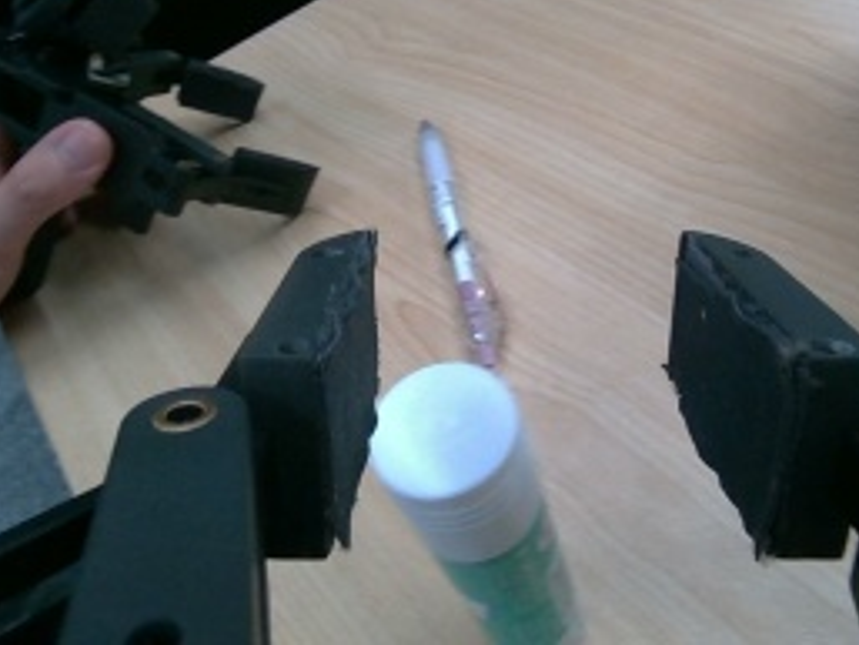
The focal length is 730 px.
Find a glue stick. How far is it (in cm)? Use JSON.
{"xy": [449, 449], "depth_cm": 11.5}
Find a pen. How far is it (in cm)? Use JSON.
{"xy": [476, 285], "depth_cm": 26.0}
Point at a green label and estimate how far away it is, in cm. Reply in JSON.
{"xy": [513, 586], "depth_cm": 13.6}
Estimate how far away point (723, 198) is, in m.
0.272
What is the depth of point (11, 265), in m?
0.277
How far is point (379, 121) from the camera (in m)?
0.361
